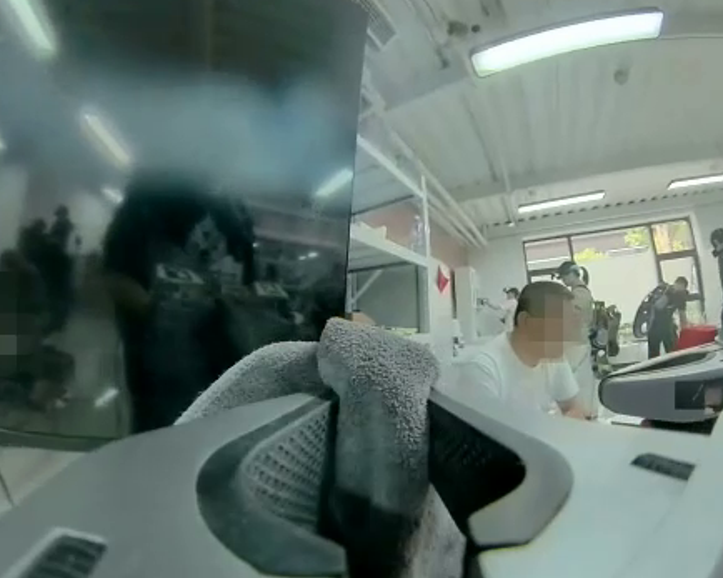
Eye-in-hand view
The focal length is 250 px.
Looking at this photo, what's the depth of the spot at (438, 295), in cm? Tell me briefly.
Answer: The spot at (438, 295) is at a depth of 174.1 centimeters.
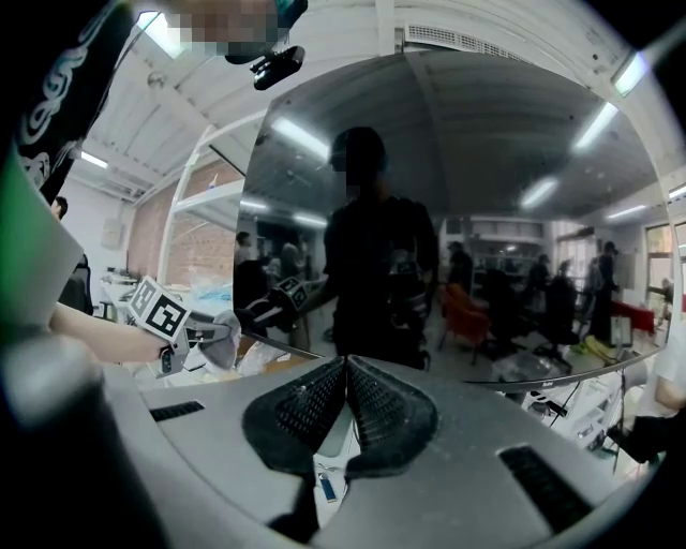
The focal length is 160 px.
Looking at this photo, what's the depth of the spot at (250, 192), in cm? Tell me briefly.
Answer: The spot at (250, 192) is at a depth of 32.3 centimeters.
